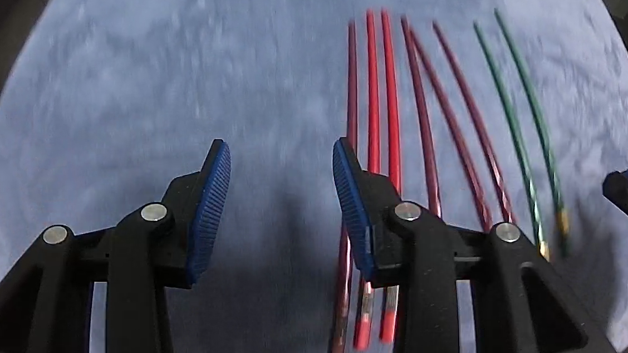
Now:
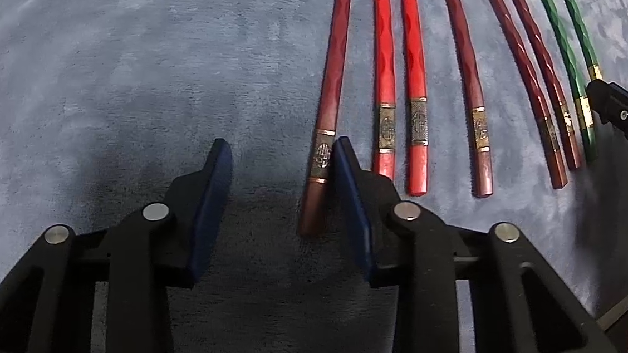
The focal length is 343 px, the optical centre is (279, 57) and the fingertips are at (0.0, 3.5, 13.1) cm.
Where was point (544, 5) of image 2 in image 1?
[519, 164]
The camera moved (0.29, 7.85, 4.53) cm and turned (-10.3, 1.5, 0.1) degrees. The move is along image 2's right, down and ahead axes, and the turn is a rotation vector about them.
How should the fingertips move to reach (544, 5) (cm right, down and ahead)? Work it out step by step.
Match in image 1: (519, 164)
Lens distortion: too large to triangulate
Depth by eye: about 17.4 cm
Right of the camera: about 17.4 cm
Down from the camera: about -3.4 cm
From the fingertips = (right, down, depth) - fingertips = (17.4, -3.4, 17.4) - (0.0, 3.5, 13.1) = (17.4, -6.9, 4.3) cm
Between the fingers? no
